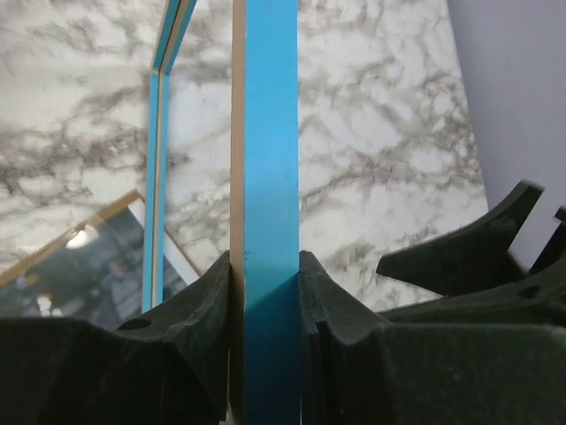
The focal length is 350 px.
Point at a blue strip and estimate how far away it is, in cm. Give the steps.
Position in the image: (271, 345)
Edges: (244, 212), (298, 212)
Apparent size = 298 - 244 = 54 px
Real size ≈ 1.8 cm
Distance from the camera = focal length × real size / apparent size = 350 × 1.8 / 54 = 11.7 cm
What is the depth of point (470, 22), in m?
0.669
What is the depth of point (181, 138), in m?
0.438
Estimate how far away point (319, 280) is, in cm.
10.6
